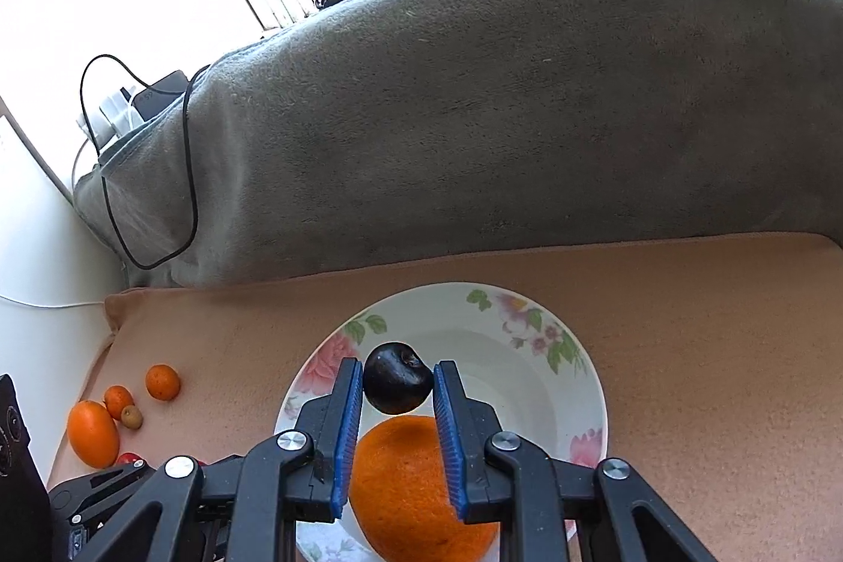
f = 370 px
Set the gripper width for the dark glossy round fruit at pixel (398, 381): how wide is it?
2.4 cm.
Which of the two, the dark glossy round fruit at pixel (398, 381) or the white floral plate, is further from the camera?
The white floral plate.
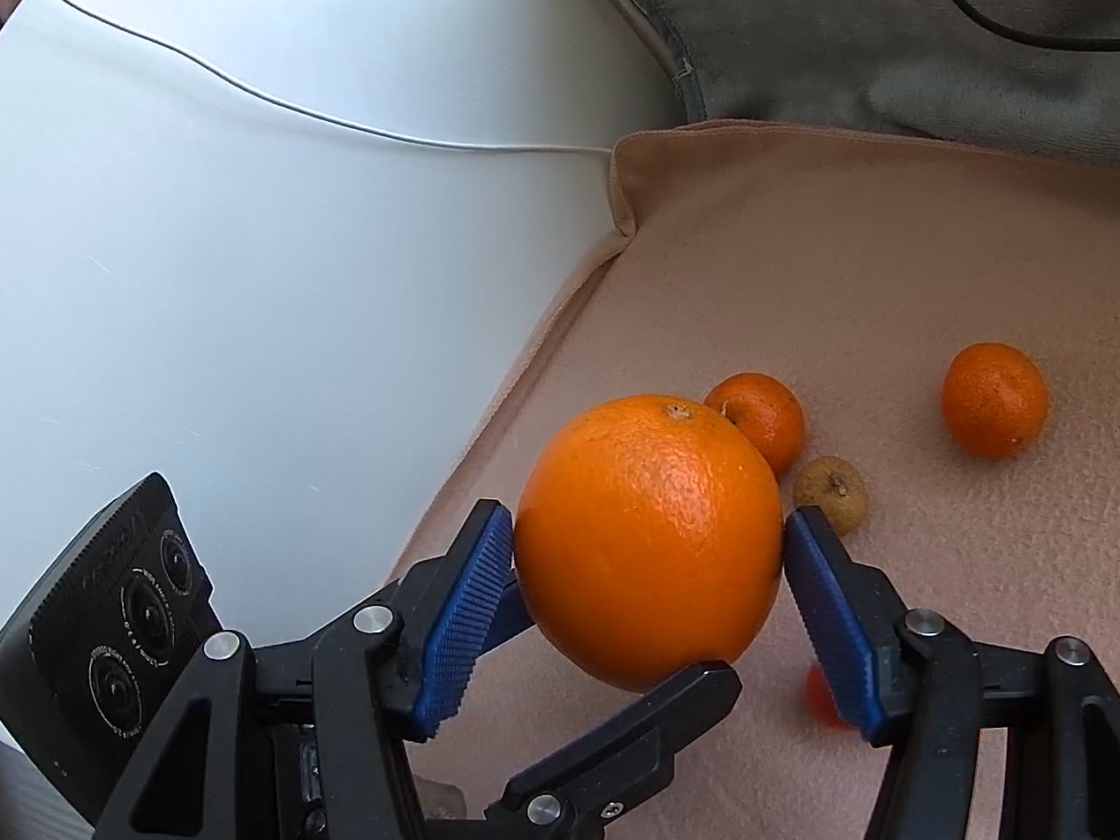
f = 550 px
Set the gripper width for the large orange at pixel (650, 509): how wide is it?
5.9 cm.
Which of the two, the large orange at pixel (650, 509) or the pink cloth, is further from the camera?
The pink cloth.
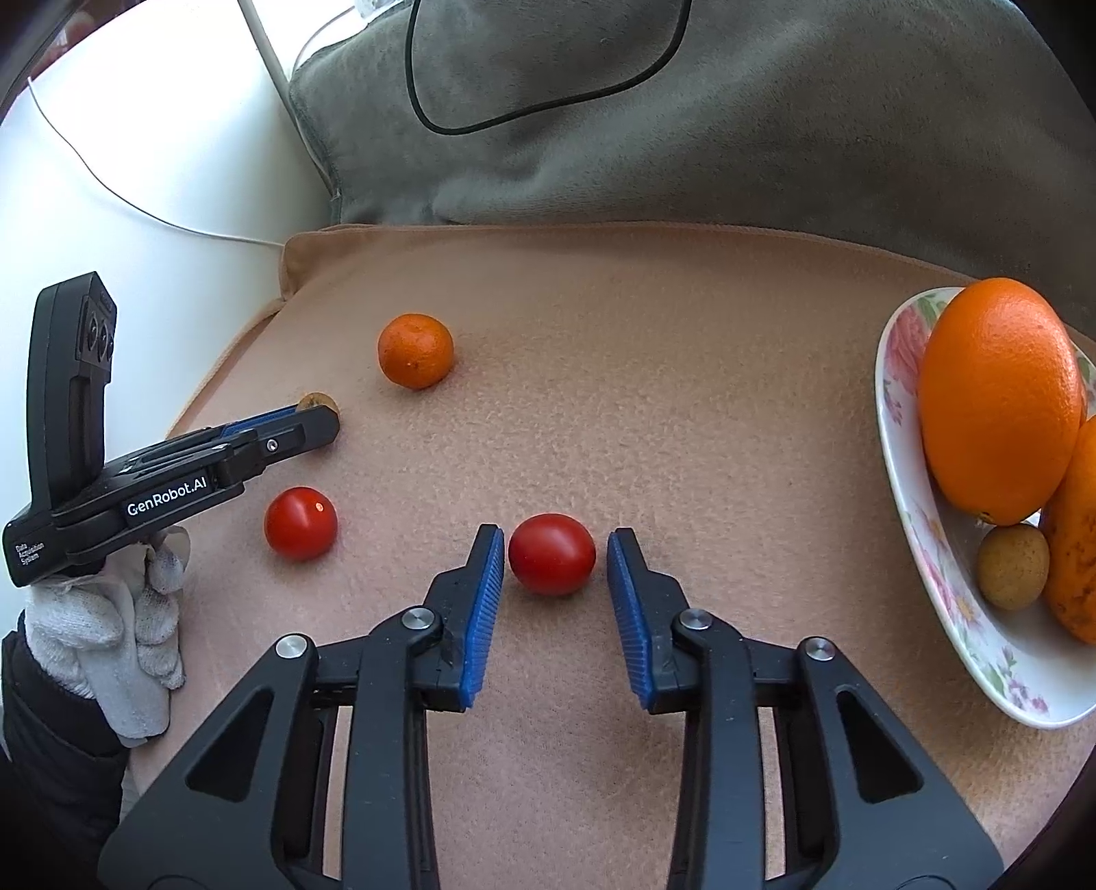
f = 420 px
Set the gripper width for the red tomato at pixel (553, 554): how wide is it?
2.4 cm.
